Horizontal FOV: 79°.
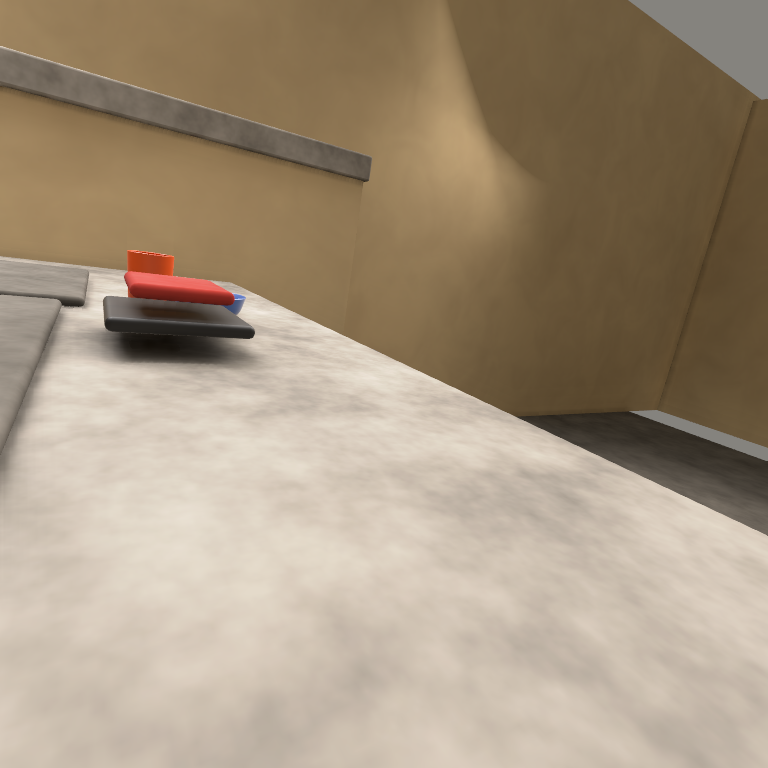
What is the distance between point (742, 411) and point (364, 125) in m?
4.08

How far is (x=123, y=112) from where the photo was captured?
4.873 feet

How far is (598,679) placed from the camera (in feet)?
0.63

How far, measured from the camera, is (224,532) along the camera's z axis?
250mm

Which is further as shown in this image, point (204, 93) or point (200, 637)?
point (204, 93)

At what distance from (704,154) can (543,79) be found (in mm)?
2035

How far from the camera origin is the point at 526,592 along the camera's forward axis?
0.24m

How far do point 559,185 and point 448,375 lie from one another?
154.9cm

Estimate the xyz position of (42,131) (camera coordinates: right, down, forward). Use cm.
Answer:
(-103.4, -76.4, 141.7)

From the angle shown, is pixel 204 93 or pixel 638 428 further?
pixel 638 428

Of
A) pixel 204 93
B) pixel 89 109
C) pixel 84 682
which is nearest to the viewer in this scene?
pixel 84 682

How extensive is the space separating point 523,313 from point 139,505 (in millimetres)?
3475

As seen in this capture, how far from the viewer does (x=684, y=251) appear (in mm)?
4286

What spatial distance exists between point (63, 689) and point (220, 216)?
1.80 metres

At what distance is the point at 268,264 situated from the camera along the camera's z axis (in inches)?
73.57

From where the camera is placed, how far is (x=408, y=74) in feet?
8.28

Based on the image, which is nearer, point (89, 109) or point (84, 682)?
point (84, 682)

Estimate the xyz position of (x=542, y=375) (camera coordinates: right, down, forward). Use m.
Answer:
(1.283, -0.069, 3.790)

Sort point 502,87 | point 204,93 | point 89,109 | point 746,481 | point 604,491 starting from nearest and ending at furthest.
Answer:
point 604,491 < point 89,109 < point 204,93 < point 502,87 < point 746,481

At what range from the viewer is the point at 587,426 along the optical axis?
12.520 ft

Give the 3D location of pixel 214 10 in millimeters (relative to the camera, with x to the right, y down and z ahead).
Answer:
(-730, -1609, 2016)

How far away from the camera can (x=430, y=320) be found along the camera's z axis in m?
3.07

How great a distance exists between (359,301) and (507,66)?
167.4 centimetres
